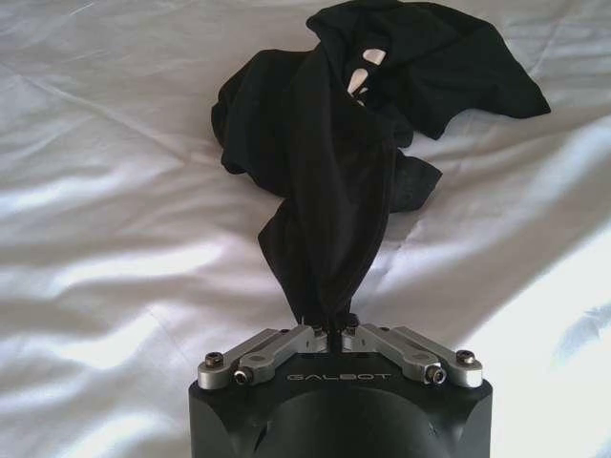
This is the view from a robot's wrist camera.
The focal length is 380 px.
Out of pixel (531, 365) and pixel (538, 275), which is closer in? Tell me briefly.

pixel (531, 365)

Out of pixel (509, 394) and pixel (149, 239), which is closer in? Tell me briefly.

pixel (509, 394)

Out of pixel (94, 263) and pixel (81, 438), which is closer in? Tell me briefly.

pixel (81, 438)

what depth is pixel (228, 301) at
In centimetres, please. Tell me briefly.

Roughly 25.0 centimeters.

